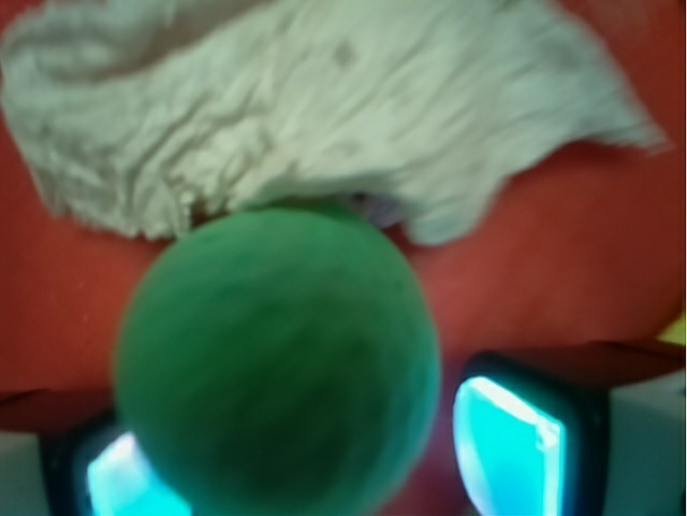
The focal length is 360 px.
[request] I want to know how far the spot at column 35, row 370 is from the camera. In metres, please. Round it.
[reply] approx. 0.07 m
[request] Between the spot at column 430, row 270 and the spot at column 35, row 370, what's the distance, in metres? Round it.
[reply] approx. 0.08 m
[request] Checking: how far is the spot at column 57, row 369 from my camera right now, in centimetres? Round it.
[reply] approx. 7 cm
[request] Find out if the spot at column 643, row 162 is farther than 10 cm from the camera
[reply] no
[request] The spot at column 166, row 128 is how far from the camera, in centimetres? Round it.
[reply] approx. 4 cm
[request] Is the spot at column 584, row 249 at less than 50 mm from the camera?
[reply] no
